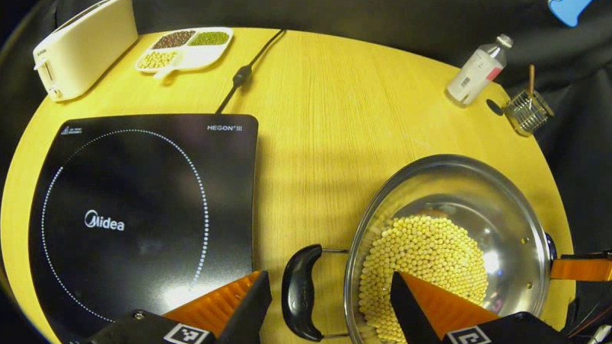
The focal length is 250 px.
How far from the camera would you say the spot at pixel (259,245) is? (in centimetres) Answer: Maybe 21.8 centimetres.
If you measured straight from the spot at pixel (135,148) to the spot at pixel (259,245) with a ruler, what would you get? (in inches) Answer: Around 6.4 inches.
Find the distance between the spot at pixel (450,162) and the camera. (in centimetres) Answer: Maybe 20.5 centimetres.
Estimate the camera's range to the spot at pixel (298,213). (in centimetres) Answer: Roughly 24.0 centimetres.
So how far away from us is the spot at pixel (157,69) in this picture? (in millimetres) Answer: About 303 millimetres.
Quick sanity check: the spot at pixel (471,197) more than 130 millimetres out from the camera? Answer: Yes.
